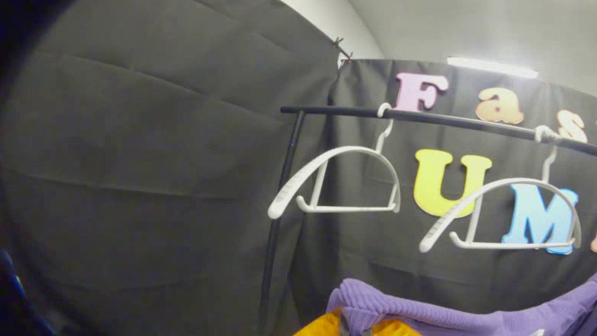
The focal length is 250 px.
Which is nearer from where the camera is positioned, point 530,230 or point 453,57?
point 530,230

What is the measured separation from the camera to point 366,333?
87 millimetres

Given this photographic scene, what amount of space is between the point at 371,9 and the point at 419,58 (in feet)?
3.30

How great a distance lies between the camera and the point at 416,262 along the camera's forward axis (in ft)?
2.50

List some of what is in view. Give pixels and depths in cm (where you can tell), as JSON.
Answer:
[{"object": "purple shirt", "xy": [469, 332], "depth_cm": 9.6}, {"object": "white hangers", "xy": [500, 218]}]

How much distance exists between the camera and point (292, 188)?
226 mm

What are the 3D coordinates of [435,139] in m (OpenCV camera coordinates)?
(0.598, -0.154, 0.944)

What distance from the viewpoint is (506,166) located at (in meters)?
0.71

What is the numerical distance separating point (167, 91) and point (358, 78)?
3.200 ft

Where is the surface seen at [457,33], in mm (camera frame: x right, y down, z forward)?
(1561, -1692, 1788)

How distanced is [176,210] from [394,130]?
38.81 inches

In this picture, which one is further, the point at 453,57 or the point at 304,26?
the point at 453,57

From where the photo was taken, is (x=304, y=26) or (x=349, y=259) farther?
(x=304, y=26)

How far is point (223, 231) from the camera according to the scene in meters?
0.89

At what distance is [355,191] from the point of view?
1.06 m

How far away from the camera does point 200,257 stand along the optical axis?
813 millimetres

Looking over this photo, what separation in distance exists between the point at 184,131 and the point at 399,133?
35.42 inches

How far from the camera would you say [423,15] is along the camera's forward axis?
5.804ft
